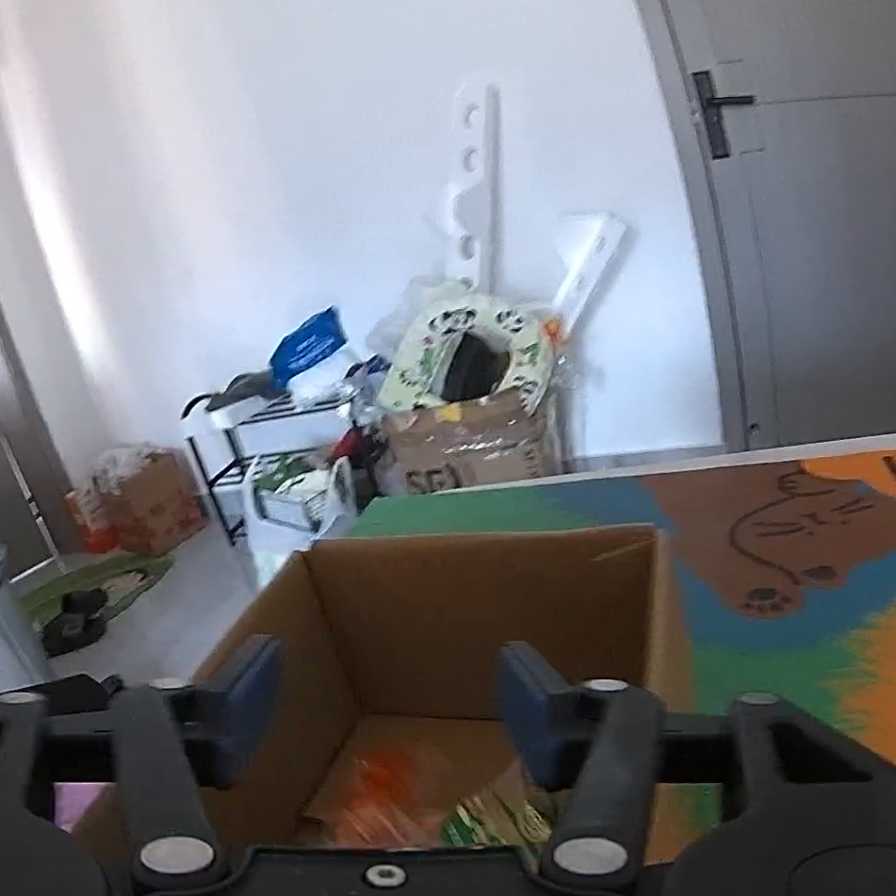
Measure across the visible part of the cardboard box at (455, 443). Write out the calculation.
Physical size ≈ 42.4 cm
Edge pixels: (392, 452), (555, 430)
Apparent size = √((555 - 392)² + (452 - 430)²) = 164 px
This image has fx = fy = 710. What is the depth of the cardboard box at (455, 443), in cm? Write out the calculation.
Distance = focal length × physical size / apparent size = 710 × 42.4 / 164 = 183.6 cm
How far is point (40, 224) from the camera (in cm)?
231.5
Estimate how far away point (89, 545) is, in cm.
265.0
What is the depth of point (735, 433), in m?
1.82
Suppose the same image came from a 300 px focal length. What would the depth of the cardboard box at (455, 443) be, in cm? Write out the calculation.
Distance = focal length × physical size / apparent size = 300 × 42.4 / 164 = 77.6 cm
